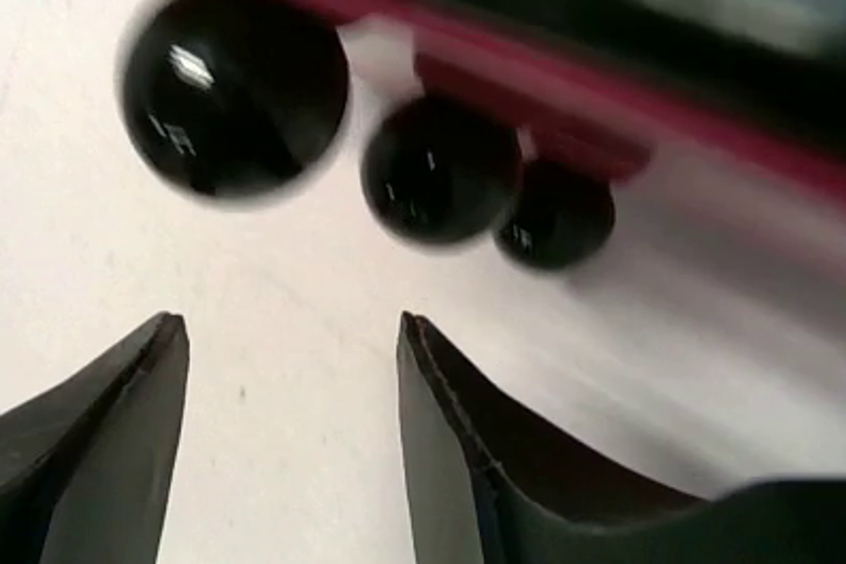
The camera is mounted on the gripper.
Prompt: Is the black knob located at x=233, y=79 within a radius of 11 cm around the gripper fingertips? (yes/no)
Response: yes

